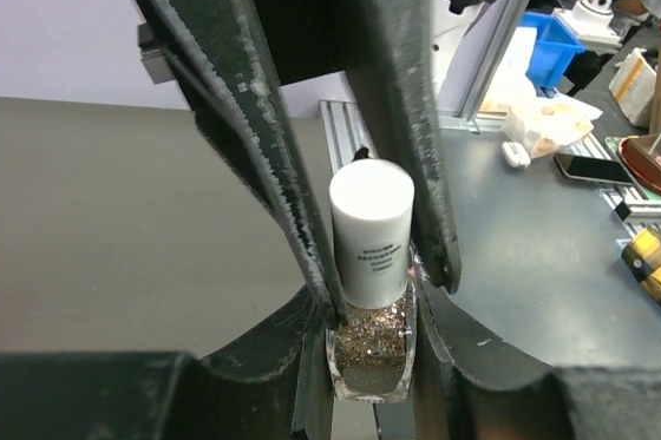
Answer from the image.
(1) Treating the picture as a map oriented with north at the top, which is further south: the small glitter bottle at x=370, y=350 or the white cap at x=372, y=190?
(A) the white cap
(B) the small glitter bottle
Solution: B
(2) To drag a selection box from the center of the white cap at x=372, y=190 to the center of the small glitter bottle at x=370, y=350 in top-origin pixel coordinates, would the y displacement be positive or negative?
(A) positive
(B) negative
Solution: A
